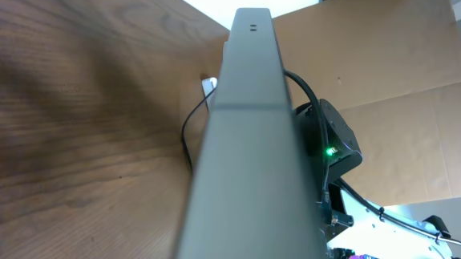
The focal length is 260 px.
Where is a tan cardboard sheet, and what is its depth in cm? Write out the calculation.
Position in the image: (415, 129)
Endpoints: (402, 96), (419, 201)
Apparent size = sqrt((419 - 402)^2 + (201 - 96)^2) = 106 px
True size ≈ 40.2 cm
Distance = focal length * true size / apparent size = 260 * 40.2 / 106 = 98.6 cm
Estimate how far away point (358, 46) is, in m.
0.961
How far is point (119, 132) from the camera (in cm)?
35.0
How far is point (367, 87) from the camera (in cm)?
97.3
